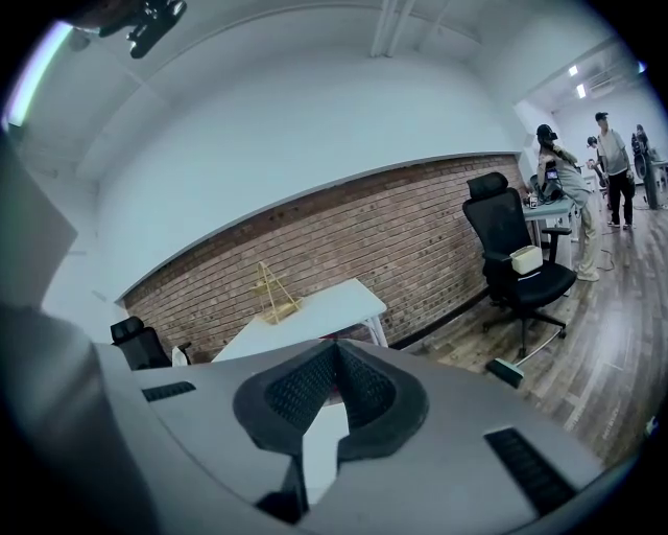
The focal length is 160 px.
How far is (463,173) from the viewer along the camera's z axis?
3.855 feet

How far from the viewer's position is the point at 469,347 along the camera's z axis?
890 mm

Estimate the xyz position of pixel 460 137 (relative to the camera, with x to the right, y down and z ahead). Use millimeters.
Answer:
(1183, -1189, 1013)

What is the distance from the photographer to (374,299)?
2.142 feet

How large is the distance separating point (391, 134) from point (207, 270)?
181.2 cm

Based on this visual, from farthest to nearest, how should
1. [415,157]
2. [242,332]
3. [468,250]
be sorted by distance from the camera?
[468,250]
[415,157]
[242,332]

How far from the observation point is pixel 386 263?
117.8 centimetres

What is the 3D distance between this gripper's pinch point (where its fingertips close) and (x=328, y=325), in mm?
519

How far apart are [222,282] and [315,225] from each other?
0.867 meters

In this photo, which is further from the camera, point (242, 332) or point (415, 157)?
point (415, 157)

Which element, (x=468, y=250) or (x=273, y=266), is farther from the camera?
(x=468, y=250)

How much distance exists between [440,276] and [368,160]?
1104 millimetres

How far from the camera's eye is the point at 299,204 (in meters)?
1.100

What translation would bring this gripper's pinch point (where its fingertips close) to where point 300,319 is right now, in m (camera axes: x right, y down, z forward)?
(-0.170, 0.226, 0.648)

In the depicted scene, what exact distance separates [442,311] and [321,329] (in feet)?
4.081

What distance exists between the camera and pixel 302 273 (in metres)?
1.138

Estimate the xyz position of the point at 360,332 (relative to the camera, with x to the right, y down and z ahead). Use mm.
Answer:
(203, 562, 1208)

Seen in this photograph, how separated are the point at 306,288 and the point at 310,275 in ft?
0.350

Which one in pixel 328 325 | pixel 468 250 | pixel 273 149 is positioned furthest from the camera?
pixel 468 250

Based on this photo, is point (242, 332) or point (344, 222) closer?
point (242, 332)

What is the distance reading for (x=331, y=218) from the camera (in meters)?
1.125

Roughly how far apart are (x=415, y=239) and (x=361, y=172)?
2.175ft

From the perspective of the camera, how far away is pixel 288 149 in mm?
934

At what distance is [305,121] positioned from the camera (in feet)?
3.012

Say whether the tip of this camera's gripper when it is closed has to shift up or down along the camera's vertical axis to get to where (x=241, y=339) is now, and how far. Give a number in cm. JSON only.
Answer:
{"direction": "down", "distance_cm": 35.6}

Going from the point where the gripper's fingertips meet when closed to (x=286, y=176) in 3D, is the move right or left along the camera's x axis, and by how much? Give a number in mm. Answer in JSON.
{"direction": "left", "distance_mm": 320}

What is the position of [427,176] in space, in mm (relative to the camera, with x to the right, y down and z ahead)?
(793, -752, 1151)
